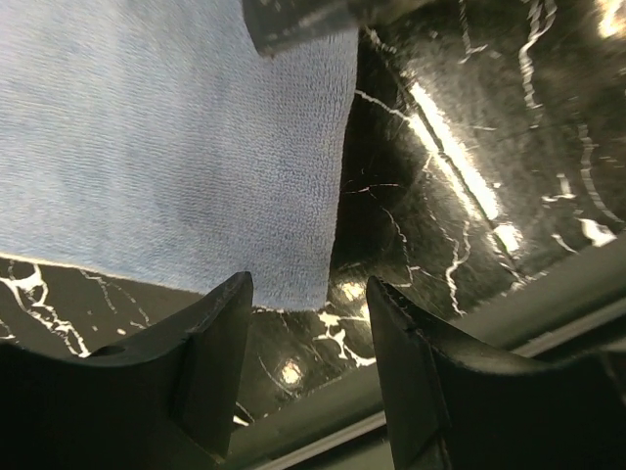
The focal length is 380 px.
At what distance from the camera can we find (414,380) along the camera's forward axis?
85 mm

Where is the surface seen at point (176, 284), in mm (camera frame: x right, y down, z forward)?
(-59, 19, 161)

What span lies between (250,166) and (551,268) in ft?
0.423

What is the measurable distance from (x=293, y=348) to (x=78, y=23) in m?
0.158

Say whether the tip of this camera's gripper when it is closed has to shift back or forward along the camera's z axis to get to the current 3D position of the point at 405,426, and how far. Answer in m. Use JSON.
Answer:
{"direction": "back", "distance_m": 0.056}

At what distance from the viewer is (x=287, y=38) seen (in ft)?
0.290

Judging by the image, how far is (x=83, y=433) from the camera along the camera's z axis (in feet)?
0.161

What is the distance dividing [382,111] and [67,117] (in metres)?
0.122

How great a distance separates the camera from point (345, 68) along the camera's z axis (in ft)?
0.421

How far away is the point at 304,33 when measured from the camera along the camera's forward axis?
0.272 ft

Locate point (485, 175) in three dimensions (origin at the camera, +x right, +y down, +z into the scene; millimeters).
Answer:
(67, -25, 149)

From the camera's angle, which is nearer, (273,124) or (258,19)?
(258,19)

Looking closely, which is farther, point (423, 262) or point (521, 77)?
point (423, 262)

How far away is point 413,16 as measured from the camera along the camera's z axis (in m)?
0.135

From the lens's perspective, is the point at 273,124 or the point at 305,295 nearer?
the point at 273,124

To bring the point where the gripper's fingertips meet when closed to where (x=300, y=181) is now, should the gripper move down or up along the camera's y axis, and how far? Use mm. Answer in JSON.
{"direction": "up", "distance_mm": 41}

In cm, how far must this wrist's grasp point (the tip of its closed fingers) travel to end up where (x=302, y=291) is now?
0.9

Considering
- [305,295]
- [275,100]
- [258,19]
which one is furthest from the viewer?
[305,295]

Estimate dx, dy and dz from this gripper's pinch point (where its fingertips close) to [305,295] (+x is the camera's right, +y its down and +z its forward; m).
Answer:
(-0.002, 0.004, 0.008)

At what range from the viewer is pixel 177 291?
186 mm

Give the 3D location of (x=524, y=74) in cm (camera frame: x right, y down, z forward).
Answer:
(7.6, -5.9, 13.6)

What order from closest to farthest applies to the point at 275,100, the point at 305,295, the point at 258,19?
the point at 258,19 < the point at 275,100 < the point at 305,295

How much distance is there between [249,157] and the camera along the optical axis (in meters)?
0.142

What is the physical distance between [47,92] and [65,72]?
11mm

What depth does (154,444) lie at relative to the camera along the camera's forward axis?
2.64 inches

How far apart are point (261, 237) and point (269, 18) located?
0.265 ft

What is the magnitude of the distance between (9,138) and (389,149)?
15.2cm
